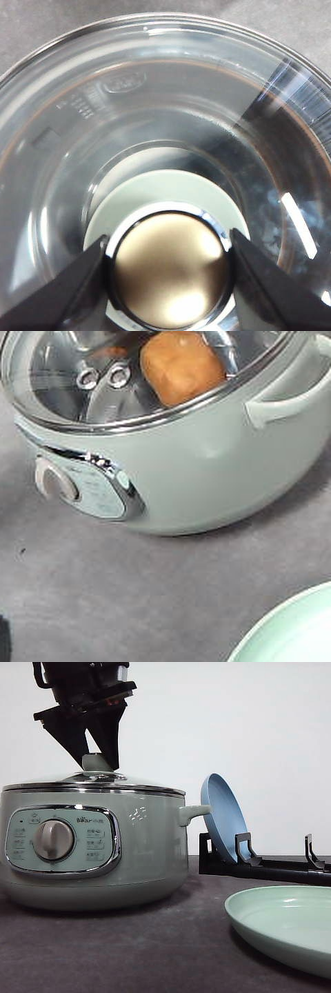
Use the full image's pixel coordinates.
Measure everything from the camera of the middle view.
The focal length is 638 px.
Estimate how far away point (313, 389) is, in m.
0.390
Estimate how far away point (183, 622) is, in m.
0.454
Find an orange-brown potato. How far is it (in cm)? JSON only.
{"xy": [181, 364], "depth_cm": 48.1}
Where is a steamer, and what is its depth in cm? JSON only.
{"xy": [219, 467], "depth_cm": 42.1}
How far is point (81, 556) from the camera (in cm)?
51.9
